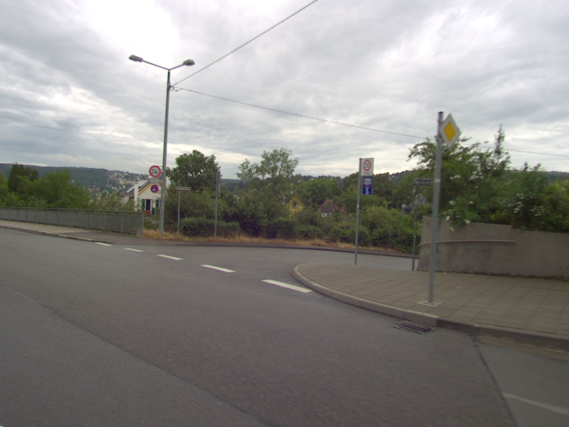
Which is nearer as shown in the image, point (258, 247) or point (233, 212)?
point (258, 247)

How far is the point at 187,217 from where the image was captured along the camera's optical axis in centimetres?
2155

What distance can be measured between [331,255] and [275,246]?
3116 millimetres

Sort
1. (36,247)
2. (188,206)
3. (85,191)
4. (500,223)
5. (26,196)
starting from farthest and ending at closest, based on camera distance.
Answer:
(85,191) → (26,196) → (188,206) → (36,247) → (500,223)

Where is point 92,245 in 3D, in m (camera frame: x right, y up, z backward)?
(-8.31, -1.35, -16.05)

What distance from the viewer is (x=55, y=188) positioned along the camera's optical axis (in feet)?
149

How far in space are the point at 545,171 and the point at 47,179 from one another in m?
50.6

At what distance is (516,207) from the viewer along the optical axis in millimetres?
9295

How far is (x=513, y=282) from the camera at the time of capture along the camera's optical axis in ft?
26.5

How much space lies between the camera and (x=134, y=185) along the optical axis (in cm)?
5605

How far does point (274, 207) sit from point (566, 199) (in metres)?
16.6

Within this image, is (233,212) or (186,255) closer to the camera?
(186,255)

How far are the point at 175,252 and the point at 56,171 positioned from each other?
41.4 metres

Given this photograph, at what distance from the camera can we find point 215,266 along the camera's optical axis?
34.2ft

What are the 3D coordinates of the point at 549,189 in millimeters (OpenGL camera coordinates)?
(6042, 541, -8994)

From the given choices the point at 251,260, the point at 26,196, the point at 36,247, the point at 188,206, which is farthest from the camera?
the point at 26,196

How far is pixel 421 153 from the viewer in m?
12.5

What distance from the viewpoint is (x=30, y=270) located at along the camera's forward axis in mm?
9196

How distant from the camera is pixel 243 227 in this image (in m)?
23.4

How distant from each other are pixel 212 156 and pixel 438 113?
139 feet

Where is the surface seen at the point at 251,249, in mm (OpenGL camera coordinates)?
(-1607, -1681, -18537)

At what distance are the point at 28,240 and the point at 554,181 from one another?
67.0ft

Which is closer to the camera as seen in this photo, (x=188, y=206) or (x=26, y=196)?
(x=188, y=206)
